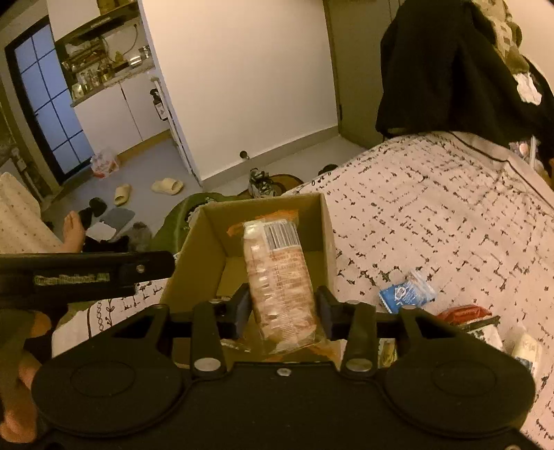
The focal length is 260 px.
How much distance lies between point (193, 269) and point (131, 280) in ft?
0.537

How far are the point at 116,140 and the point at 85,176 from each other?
0.577 meters

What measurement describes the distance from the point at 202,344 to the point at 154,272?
0.276 feet

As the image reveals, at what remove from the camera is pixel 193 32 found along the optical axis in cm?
85.0

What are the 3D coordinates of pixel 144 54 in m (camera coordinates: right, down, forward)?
(-1.368, -1.700, 1.820)

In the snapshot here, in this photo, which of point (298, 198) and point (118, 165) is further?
point (118, 165)

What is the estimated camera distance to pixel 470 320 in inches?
7.52

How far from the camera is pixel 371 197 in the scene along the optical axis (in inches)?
15.46

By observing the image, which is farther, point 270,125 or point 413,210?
point 270,125

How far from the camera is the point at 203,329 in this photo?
0.072 m

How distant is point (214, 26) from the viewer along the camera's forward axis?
2.870ft

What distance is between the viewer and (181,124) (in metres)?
1.090

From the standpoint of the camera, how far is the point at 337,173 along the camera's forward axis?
0.438m

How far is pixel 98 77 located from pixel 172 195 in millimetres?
1706

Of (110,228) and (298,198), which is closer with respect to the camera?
(298,198)

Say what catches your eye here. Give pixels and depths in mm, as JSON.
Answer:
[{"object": "box", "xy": [197, 256], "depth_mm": 287}, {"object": "blue-and-white packet", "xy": [407, 290], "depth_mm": 255}, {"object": "bedspread", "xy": [433, 214], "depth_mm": 339}, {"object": "red packet", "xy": [464, 313], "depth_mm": 207}]

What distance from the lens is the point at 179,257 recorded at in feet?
0.830

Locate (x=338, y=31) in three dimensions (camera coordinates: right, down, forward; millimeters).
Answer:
(294, -1057, 1072)
